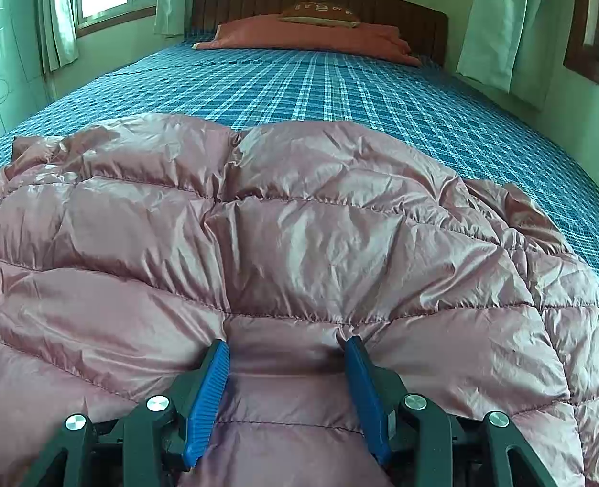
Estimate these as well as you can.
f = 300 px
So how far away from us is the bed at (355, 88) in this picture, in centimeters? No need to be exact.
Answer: 48 centimeters
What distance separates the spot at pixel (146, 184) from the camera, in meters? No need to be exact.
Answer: 0.14 meters
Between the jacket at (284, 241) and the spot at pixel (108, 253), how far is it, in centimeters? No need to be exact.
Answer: 8 centimeters
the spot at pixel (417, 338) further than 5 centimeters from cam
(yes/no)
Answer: Yes
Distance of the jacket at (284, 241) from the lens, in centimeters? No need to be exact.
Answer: 13 centimeters
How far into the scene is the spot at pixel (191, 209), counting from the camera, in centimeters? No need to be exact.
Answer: 14 centimeters
